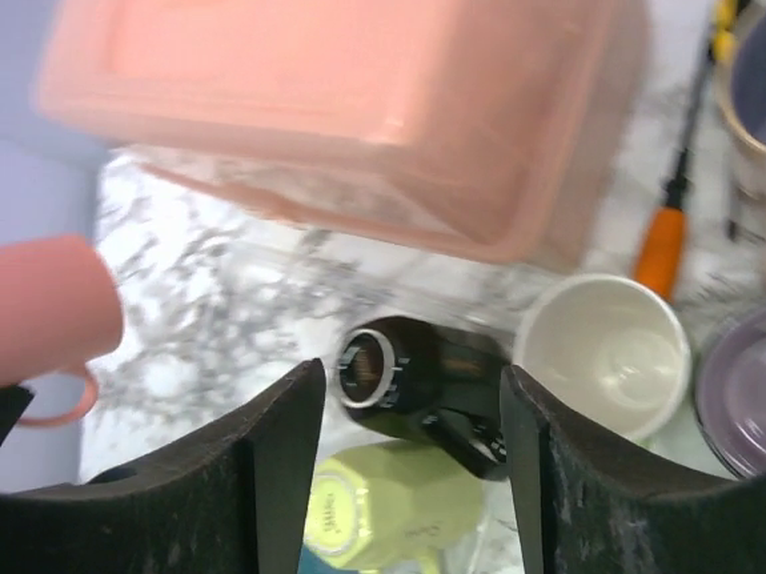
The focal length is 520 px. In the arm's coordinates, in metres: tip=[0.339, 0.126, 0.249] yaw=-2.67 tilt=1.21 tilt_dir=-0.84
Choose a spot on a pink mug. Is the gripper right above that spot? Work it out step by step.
Pink mug: at (51, 309)
Spot straight below the gripper: (622, 413)
Error right in the image ≈ -0.242 m
Error up in the image ≈ 0.056 m
Image right, in the arm's axes = (cos(yaw), sin(yaw)) = (cos(-2.67), sin(-2.67)) = (-0.891, -0.454)
Image up, in the arm's axes = (-sin(yaw), cos(yaw)) = (0.454, -0.891)
Move = error right × image right + error up × image up = -0.242 × (-0.891, -0.454) + 0.056 × (0.454, -0.891) = (0.241, 0.060) m
New position = tip + move = (0.339, 0.126) + (0.241, 0.060) = (0.580, 0.186) m
Length of the move = √(0.241² + 0.060²) = 0.248 m
Lined up (within 0.02 m)? 0.248 ≥ 0.02, so no
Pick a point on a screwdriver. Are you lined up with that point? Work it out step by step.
Screwdriver: at (662, 245)
Spot straight below the gripper: (622, 413)
Error right in the image ≈ 0.038 m
Error up in the image ≈ 0.096 m
Image right, in the arm's axes = (cos(yaw), sin(yaw)) = (cos(-2.67), sin(-2.67)) = (-0.891, -0.454)
Image up, in the arm's axes = (-sin(yaw), cos(yaw)) = (0.454, -0.891)
Move = error right × image right + error up × image up = 0.038 × (-0.891, -0.454) + 0.096 × (0.454, -0.891) = (0.010, -0.103) m
New position = tip + move = (0.339, 0.126) + (0.010, -0.103) = (0.349, 0.023) m
Length of the move = √(0.010² + (-0.103)²) = 0.103 m
Lined up (within 0.02 m)? 0.103 ≥ 0.02, so no
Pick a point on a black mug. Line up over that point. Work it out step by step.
Black mug: at (420, 378)
Spot straight below the gripper: (622, 413)
Error right in the image ≈ -0.086 m
Error up in the image ≈ 0.019 m
Image right, in the arm's axes = (cos(yaw), sin(yaw)) = (cos(-2.67), sin(-2.67)) = (-0.891, -0.454)
Image up, in the arm's axes = (-sin(yaw), cos(yaw)) = (0.454, -0.891)
Move = error right × image right + error up × image up = -0.086 × (-0.891, -0.454) + 0.019 × (0.454, -0.891) = (0.085, 0.022) m
New position = tip + move = (0.339, 0.126) + (0.085, 0.022) = (0.424, 0.148) m
Length of the move = √(0.085² + 0.022²) = 0.088 m
Lined up to begin with (within 0.02 m)? 0.088 ≥ 0.02, so no
